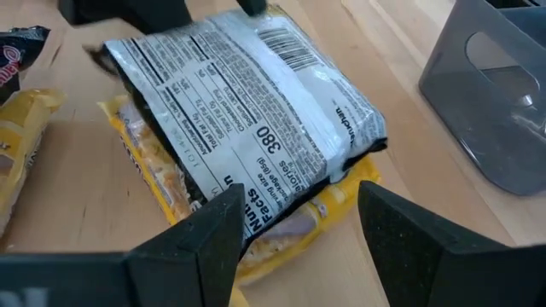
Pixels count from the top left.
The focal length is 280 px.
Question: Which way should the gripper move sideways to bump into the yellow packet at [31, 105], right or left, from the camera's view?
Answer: left

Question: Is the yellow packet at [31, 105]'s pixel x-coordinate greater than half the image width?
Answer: no

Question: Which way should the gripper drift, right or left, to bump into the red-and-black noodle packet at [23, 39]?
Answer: left

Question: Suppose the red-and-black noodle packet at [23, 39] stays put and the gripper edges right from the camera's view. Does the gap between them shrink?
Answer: no

